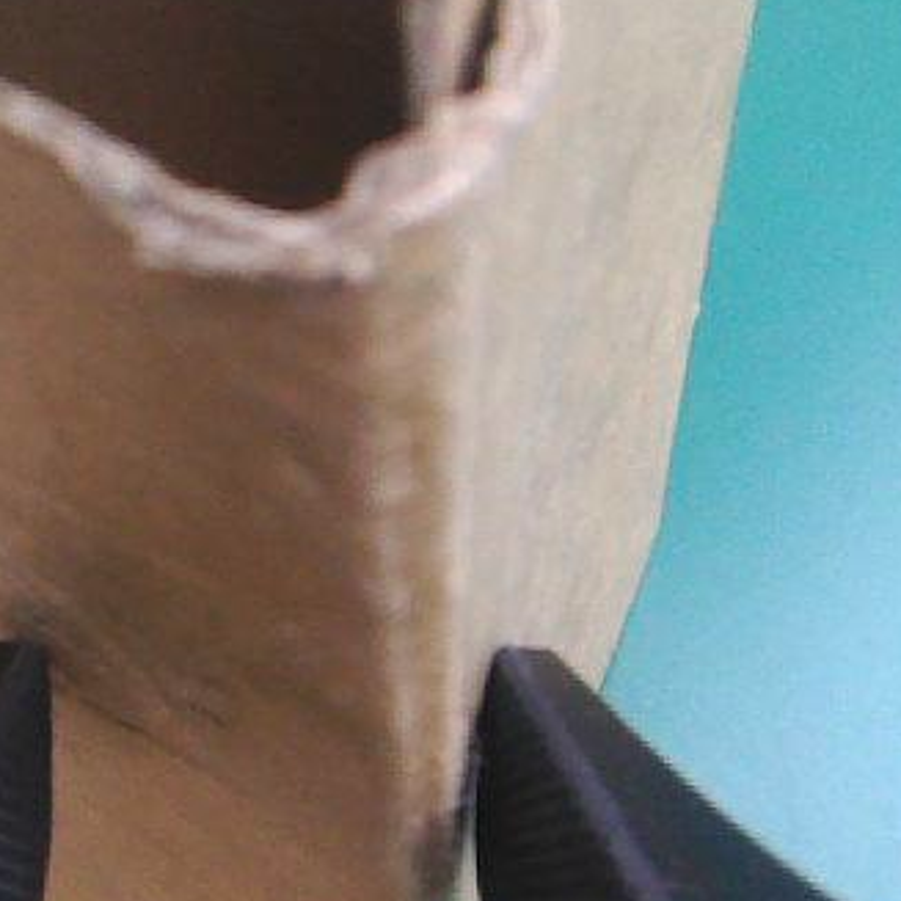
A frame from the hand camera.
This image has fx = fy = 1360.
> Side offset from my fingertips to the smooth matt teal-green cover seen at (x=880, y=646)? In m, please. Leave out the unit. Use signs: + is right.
0.100
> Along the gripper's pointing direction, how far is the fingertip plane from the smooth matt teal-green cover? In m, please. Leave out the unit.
0.089
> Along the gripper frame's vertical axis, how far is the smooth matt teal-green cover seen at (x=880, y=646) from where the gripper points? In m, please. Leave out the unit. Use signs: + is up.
-0.045
